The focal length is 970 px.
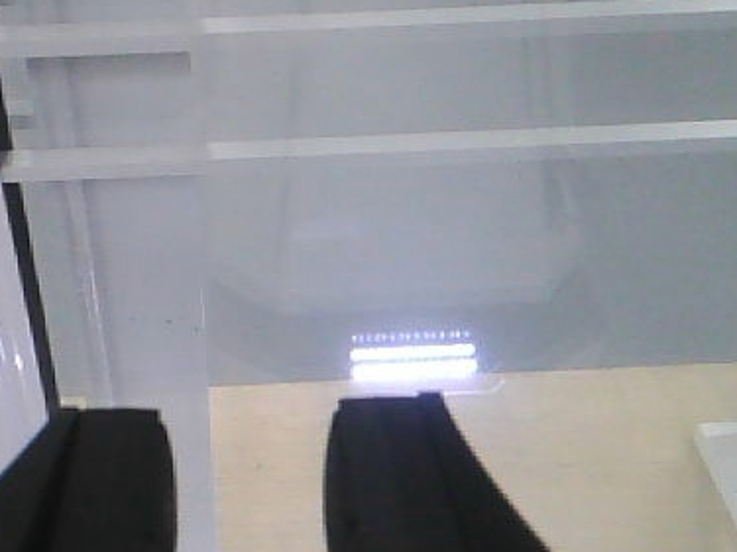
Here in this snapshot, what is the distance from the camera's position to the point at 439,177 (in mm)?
468

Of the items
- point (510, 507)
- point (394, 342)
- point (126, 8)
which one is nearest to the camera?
point (510, 507)

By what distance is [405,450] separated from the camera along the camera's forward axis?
0.100 metres

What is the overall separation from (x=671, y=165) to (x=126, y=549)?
424 mm

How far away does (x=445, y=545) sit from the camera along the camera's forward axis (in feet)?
0.290

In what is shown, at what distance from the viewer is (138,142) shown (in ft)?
1.398

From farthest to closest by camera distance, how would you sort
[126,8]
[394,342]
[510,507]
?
[394,342] > [126,8] > [510,507]

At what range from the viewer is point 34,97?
1.282 ft

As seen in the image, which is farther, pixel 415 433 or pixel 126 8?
pixel 126 8

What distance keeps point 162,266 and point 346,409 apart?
389mm

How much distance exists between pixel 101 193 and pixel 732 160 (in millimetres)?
297

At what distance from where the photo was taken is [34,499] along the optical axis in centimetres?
9.0

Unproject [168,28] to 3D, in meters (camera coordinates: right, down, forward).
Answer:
(-0.082, -0.102, 0.390)

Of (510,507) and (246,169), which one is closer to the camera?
(510,507)

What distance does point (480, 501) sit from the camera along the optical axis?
3.74 inches

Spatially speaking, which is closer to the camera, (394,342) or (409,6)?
(409,6)

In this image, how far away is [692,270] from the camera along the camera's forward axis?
53.0 centimetres

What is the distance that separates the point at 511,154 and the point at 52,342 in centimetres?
25.1

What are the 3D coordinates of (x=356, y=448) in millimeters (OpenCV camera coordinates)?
(-1, 17, 101)

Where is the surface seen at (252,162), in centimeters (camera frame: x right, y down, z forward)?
(-5.3, -5.2, 44.4)

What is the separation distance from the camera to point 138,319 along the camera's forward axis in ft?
1.631

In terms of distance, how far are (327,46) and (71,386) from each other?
0.768ft

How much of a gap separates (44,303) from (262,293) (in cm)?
11.1
